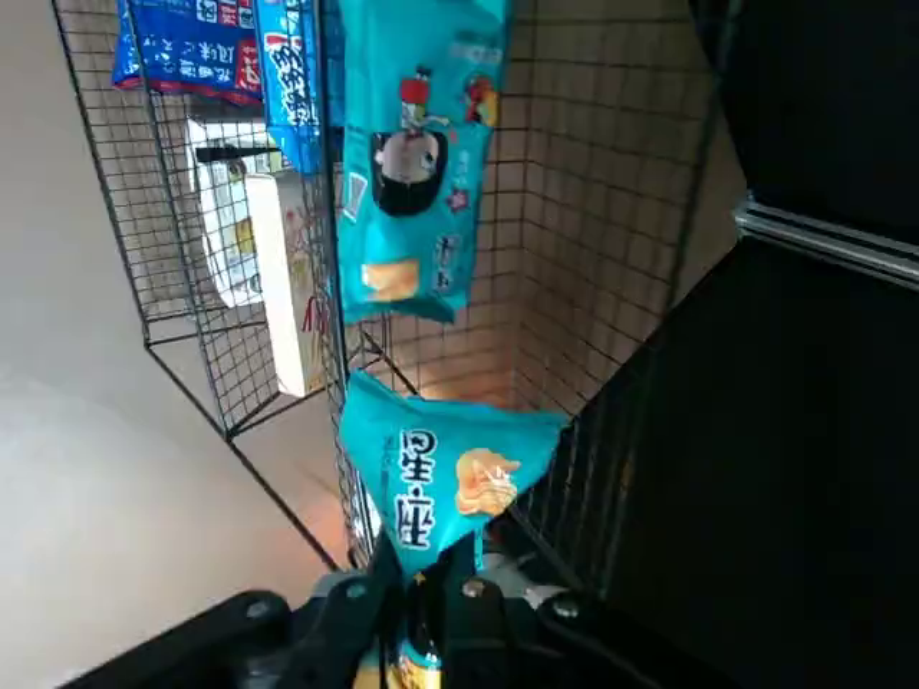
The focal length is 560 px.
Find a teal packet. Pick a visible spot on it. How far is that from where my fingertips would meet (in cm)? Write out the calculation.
Where the fingertips would meet: at (430, 541), depth ≈ 15.6 cm
Teal packet: at (441, 465), depth ≈ 13.2 cm
Ahead = object depth − fingertip depth = 13.2 − 15.6 = -2.4 cm
Right of the fingertips ≈ 0.4 cm
Down from the fingertips ≈ -2.6 cm
Straight-line distance = √(ahead² + right² + down²) = √((-2.4)² + 0.4² + (-2.6)²) = 3.6 cm
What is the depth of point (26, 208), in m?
0.444
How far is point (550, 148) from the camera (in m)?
0.650
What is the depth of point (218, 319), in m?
0.553
